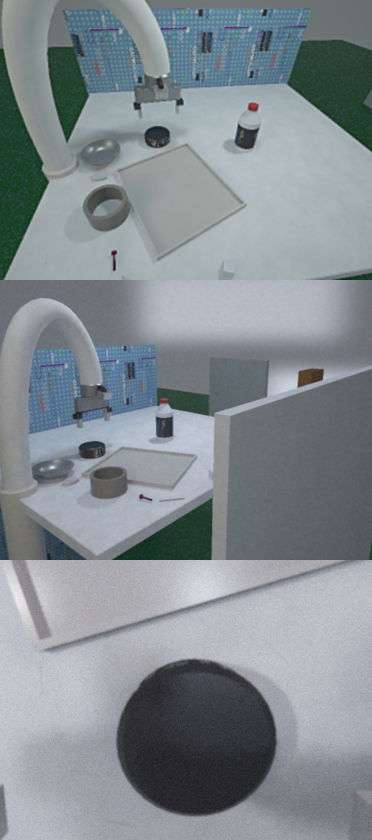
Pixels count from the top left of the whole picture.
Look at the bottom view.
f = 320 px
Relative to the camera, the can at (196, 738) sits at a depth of 16.7 cm.
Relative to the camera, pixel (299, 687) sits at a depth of 19.9 cm.
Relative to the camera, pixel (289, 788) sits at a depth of 21.4 cm.
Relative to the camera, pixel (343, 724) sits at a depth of 20.6 cm.
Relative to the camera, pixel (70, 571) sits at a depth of 17.6 cm.
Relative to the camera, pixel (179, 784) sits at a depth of 17.2 cm.
